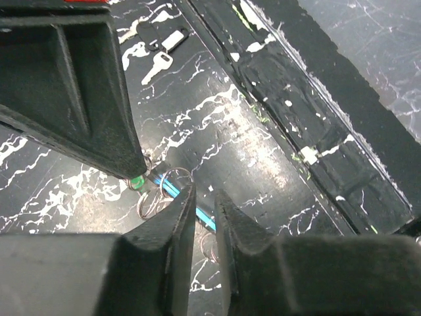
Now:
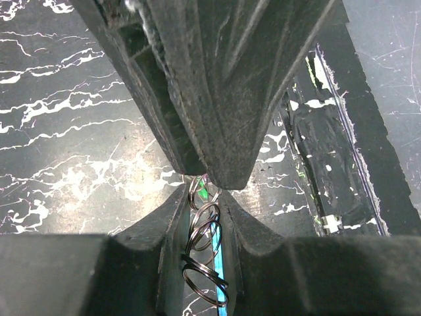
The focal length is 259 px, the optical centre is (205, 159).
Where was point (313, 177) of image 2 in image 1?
[276, 117]
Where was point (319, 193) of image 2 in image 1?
[287, 130]
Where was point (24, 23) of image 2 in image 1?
out of view
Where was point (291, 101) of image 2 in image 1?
[231, 54]
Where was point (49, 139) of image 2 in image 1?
[24, 173]
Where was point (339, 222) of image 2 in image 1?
[316, 151]
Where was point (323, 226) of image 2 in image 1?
[302, 161]
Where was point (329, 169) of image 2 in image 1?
[290, 104]
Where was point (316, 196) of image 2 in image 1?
[286, 135]
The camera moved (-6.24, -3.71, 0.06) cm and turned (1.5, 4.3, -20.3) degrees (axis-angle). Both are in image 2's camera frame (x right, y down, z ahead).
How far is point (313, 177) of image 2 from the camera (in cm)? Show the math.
Match in image 1: (276, 117)
Lens distortion: small
With the camera's turn undone = (276, 117) rotated by (-1.5, -4.3, 20.3) degrees = (264, 148)
Disparity in x = 264 - 313 = -49 px
Pixels from centre = 264 - 205 = 59 px
Depth = (focal length * move right - pixels from centre * move ahead) / disparity = (259 * (-6.24) - 59 * 0.06) / (-49) = (-1616.16 - 3.54) / (-49) = -1619.7 / (-49) = 33.1 cm
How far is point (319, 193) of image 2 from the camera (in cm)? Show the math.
Match in image 1: (287, 130)
Lens distortion: small
With the camera's turn undone = (287, 130) rotated by (-1.5, -4.3, 20.3) degrees = (270, 163)
Disparity in x = 270 - 319 = -49 px
Pixels from centre = 270 - 205 = 65 px
Depth = (focal length * move right - pixels from centre * move ahead) / disparity = (259 * (-6.24) - 65 * 0.06) / (-49) = (-1616.16 - 3.9) / (-49) = -1620.06 / (-49) = 33.1 cm
